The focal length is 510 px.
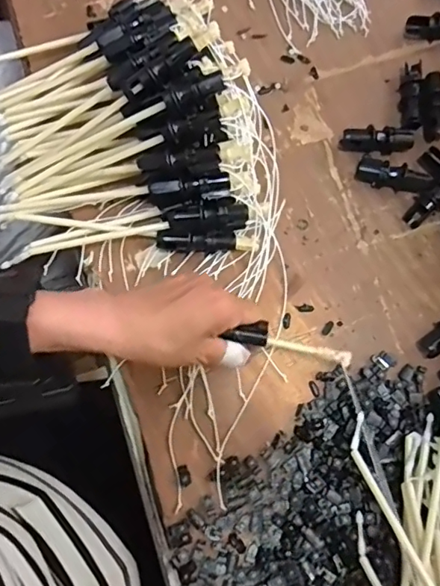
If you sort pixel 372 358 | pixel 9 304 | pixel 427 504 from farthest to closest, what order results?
pixel 372 358 > pixel 427 504 > pixel 9 304

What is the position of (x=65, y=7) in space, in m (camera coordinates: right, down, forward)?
(-0.152, -0.283, 0.511)

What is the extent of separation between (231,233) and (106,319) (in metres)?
0.152

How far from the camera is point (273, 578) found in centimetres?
38.1

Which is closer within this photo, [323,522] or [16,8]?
[323,522]

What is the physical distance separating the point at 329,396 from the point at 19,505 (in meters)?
0.246

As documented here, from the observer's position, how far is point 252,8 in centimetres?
51.2

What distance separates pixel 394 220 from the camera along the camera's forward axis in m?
0.465

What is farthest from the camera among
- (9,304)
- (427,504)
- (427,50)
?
(427,50)

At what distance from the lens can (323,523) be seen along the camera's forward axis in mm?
388

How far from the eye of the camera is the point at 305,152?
47.9 centimetres

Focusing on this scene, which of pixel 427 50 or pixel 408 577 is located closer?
pixel 408 577

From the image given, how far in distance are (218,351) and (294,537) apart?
156 mm

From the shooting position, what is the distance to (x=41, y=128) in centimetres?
44.9

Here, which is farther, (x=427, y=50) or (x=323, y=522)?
(x=427, y=50)

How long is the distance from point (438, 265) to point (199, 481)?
0.281m

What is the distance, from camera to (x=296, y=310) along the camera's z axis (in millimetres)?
442

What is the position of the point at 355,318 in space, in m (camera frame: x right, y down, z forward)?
(0.118, 0.022, 0.440)

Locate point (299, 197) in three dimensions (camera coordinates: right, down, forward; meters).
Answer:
(0.074, -0.088, 0.467)

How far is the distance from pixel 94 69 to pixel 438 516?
45.3 centimetres

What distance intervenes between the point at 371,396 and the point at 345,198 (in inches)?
7.15

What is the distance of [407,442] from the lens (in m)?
0.396

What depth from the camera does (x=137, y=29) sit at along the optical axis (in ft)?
1.419
